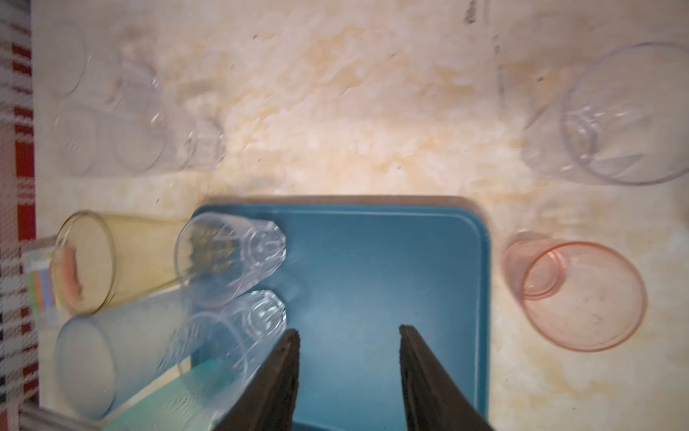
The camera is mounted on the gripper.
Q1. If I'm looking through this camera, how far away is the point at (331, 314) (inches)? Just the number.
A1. 11.7

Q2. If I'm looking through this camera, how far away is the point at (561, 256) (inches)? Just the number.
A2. 9.4

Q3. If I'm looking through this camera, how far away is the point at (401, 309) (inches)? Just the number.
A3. 10.9

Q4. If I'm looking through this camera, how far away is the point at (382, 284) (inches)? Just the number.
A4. 11.1

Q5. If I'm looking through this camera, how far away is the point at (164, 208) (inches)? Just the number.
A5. 14.5

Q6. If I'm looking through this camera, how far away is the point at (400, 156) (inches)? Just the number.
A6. 10.9

